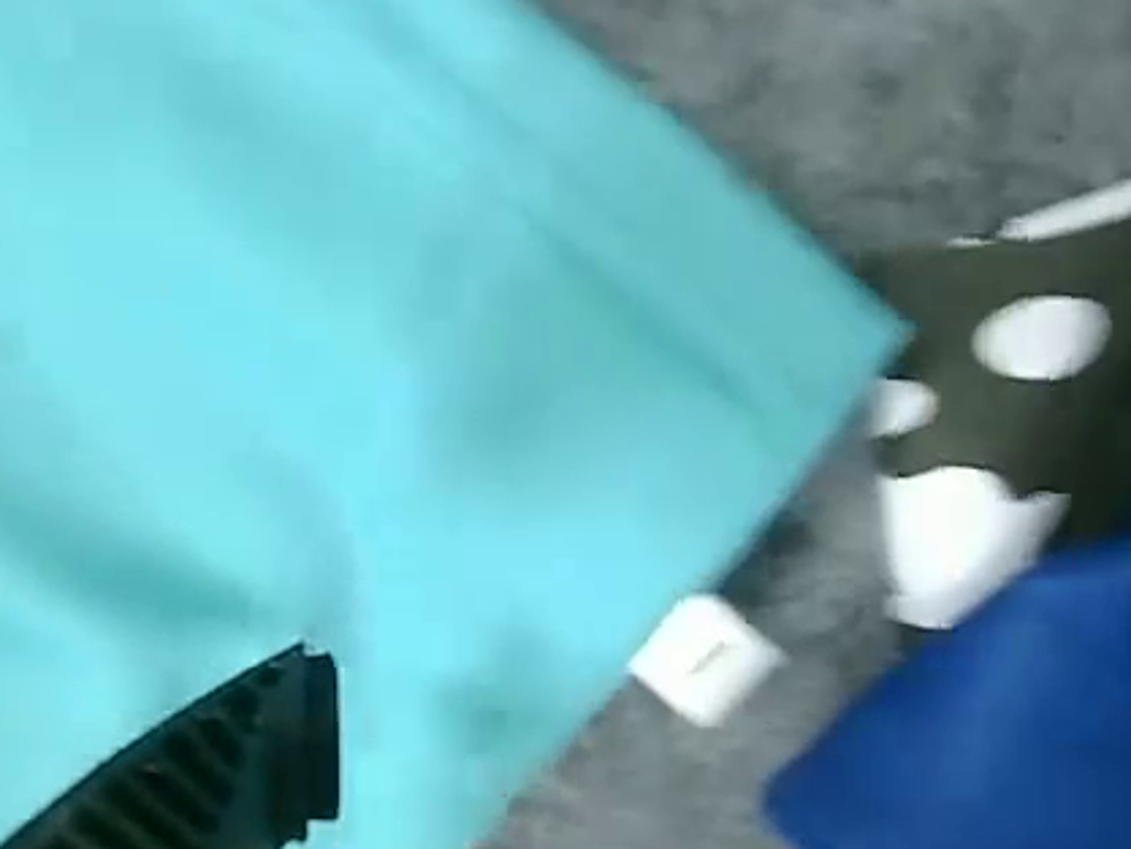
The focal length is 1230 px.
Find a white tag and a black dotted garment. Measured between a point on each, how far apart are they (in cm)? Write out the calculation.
White tag: at (706, 657), depth: about 17.0 cm
Black dotted garment: at (1083, 337), depth: about 13.5 cm
Gap across the image: about 5.1 cm
Depth gap = 17.0 - 13.5 = 3.5 cm
Total distance = sqrt(gap across the image^2 + depth gap^2) = sqrt(5.1^2 + 3.5^2) = 6.2 cm
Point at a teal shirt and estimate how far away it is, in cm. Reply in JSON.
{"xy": [42, 321], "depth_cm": 16.1}
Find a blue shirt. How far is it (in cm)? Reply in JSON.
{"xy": [1072, 806], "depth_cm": 13.0}
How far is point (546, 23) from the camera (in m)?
0.144
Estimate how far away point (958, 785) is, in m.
0.134
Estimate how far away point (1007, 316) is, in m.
0.136
